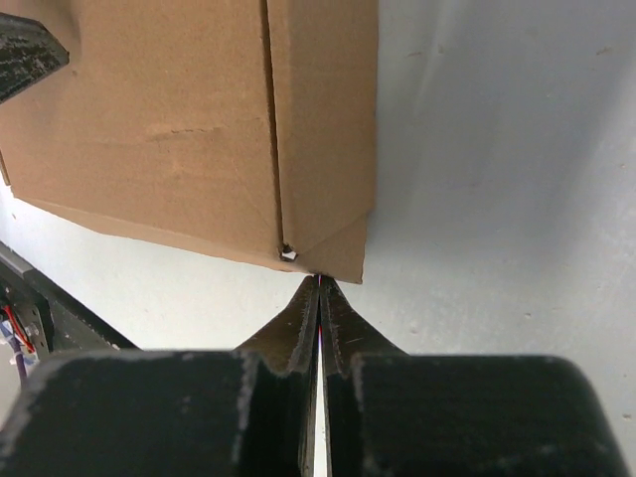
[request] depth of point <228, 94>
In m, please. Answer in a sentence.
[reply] Point <228, 94> is at a depth of 0.105 meters.
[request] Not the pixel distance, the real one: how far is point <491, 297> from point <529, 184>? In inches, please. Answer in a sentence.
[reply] The straight-line distance between point <491, 297> and point <529, 184> is 1.6 inches.
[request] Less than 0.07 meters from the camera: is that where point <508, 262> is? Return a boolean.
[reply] False
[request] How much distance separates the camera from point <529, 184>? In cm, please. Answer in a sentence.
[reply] From where the picture was taken, point <529, 184> is about 11.8 centimeters away.
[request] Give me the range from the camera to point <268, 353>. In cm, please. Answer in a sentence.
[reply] The range from the camera to point <268, 353> is 7.9 centimeters.
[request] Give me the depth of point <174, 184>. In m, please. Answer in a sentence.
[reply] Point <174, 184> is at a depth of 0.129 meters.
